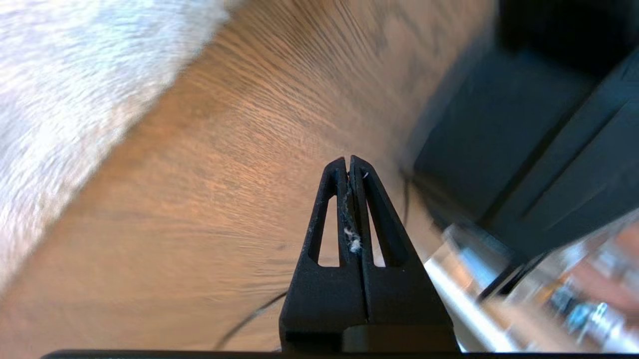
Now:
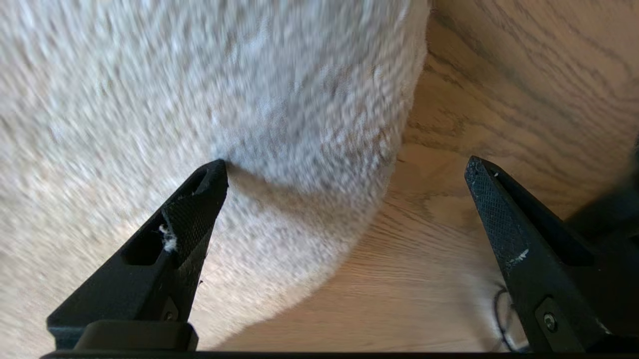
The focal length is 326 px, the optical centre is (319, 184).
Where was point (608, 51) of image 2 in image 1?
out of view
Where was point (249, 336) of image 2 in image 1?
[134, 175]
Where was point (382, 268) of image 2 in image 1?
[297, 85]
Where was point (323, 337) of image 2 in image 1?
[229, 212]
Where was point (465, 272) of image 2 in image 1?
[371, 130]
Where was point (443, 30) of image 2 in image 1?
out of view
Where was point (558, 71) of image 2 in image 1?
out of view
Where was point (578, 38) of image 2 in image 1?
out of view
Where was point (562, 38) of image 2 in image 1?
out of view
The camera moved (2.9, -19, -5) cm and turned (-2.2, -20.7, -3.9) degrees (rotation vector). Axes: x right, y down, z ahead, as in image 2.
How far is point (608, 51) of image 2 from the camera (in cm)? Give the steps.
Match in image 1: out of view, so can't triangulate
Depth by eye ~ 21.5 cm
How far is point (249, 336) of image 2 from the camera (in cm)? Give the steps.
Match in image 1: (134, 175)
Lens distortion: small
Without the rotation = (134, 175) rotated by (2.2, 20.7, 3.9) degrees = (269, 157)
Parallax in y = 157 - 336 = -179 px
Pixels from centre = 157 - 184 = -27 px
Depth = (focal length * move down - pixels from centre * move ahead) / parallax = (326 * (-19) - (-27) * (-5)) / (-179) = (-6194 - 135) / (-179) = -6329 / (-179) = 35.4 cm
